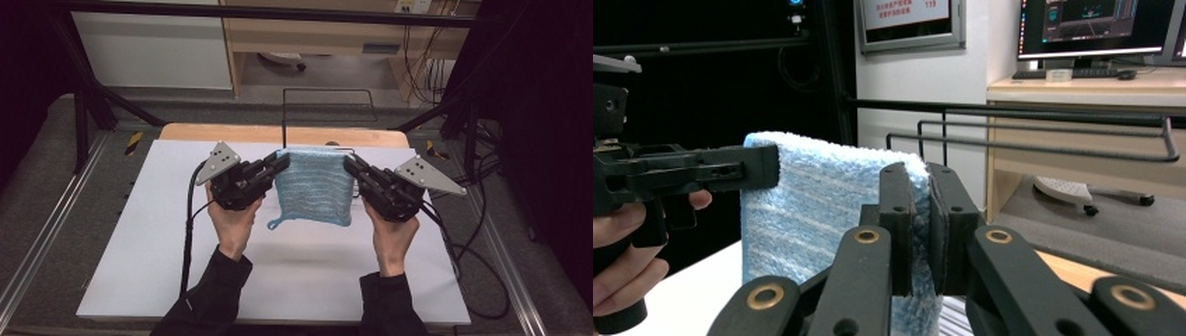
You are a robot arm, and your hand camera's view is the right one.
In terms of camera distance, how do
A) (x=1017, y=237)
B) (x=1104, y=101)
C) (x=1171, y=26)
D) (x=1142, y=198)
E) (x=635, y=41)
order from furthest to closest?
(x=1142, y=198), (x=1171, y=26), (x=1104, y=101), (x=635, y=41), (x=1017, y=237)

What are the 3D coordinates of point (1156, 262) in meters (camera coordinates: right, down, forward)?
(1.137, 0.404, 1.286)

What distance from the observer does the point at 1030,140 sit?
55.53 inches

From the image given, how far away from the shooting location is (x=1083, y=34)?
1450 millimetres

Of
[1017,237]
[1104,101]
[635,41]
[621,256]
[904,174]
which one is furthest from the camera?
[1104,101]

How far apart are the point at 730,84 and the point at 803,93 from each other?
0.38m

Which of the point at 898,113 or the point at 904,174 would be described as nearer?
the point at 904,174

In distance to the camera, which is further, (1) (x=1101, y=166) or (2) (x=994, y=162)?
(2) (x=994, y=162)

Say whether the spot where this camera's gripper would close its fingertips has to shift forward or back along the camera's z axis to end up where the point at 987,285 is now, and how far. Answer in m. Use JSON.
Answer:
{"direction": "back", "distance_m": 0.049}

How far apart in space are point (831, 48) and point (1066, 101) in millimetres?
1084

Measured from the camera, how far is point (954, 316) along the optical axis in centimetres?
39.6

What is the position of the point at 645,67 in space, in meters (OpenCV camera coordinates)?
(-0.856, -0.351, 1.060)

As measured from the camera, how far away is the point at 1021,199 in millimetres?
1891

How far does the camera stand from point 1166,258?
130.4 centimetres

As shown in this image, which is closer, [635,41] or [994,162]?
[635,41]

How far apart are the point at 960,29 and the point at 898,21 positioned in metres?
0.34

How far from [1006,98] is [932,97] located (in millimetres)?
380

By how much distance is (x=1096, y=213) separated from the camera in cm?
162.9

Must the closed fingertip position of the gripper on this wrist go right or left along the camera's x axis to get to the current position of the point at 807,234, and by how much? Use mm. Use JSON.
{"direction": "left", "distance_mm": 53}

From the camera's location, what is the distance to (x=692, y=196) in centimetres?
18.8

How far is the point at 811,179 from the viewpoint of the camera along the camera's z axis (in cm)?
16.0

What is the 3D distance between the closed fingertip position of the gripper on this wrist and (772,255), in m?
0.11

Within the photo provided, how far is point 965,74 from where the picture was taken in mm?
1436

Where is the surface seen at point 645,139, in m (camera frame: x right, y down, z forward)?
(-0.894, -0.104, 1.107)

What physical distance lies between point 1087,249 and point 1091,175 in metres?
0.36

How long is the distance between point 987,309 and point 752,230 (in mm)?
153

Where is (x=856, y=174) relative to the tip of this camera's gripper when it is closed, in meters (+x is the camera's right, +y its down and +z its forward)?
(-0.023, -0.004, 0.024)
